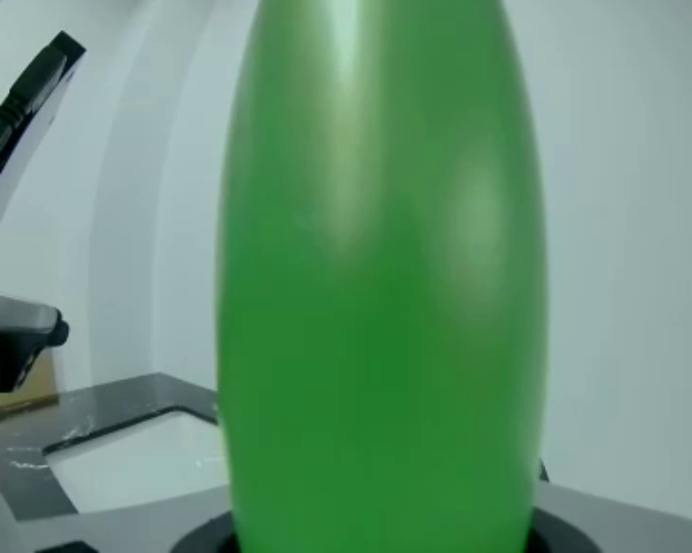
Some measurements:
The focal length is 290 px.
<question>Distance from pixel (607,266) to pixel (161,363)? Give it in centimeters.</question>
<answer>About 107 centimeters, straight-line.</answer>
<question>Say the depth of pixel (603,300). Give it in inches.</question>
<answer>13 inches.</answer>
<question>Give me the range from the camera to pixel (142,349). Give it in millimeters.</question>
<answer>Pixel (142,349) sits about 749 millimeters away.</answer>
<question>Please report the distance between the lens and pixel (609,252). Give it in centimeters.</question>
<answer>Roughly 34 centimeters.</answer>
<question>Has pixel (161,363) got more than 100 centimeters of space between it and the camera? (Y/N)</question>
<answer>N</answer>
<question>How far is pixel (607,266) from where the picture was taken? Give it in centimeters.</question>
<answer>Around 34 centimeters.</answer>
